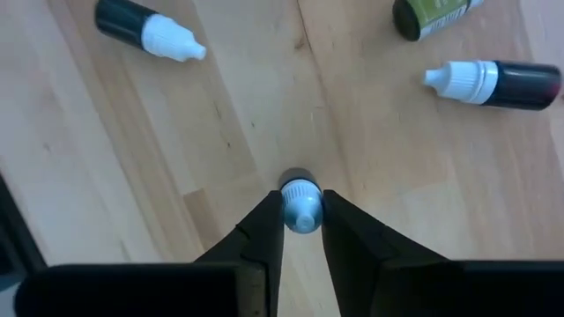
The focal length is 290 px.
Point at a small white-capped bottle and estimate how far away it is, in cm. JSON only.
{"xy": [514, 84], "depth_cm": 11.1}
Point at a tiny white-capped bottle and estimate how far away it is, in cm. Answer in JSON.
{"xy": [128, 21], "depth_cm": 12.2}
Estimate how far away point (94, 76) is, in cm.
14.6
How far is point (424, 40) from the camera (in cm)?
12.7
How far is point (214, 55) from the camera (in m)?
0.138
